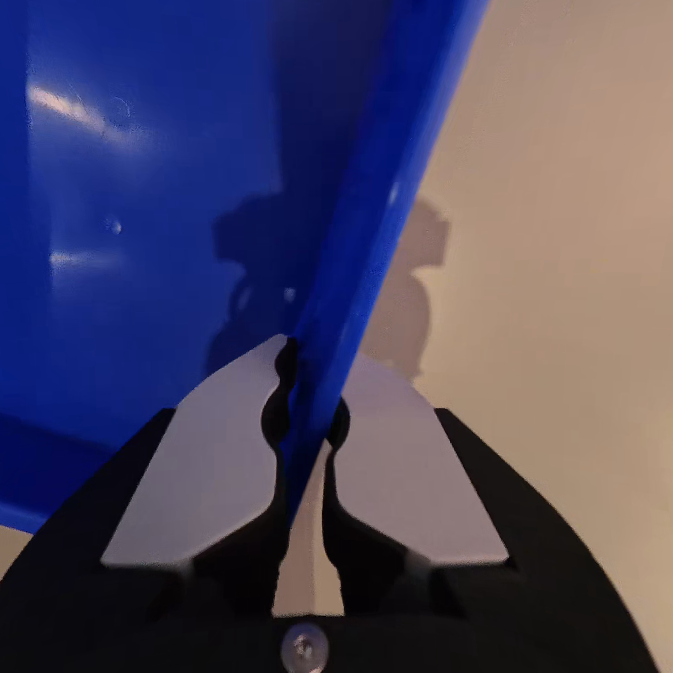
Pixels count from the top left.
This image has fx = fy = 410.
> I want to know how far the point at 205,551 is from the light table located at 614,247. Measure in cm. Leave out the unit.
18.6
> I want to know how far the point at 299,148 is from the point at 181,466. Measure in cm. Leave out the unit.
13.1
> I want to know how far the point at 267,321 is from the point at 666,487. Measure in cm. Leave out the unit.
21.7
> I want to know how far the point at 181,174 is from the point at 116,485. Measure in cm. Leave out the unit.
13.7
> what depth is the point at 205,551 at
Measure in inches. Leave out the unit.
2.4
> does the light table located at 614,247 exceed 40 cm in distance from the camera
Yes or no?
No
